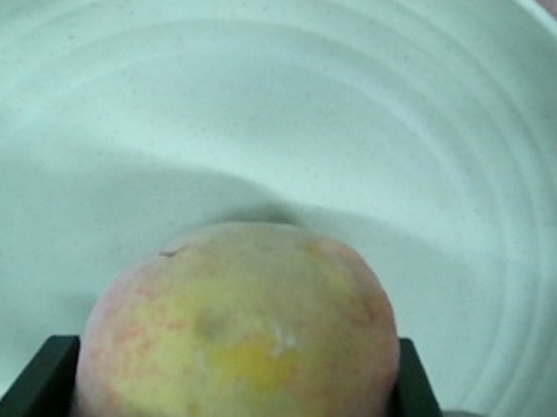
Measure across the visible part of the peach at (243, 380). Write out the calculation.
Actual span ≈ 6.0 cm
Edges: (77, 380), (393, 380)
Apparent span = 393 - 77 = 316 px
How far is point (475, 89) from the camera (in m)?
0.162
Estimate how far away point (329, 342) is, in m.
0.122
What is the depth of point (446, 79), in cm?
16.2
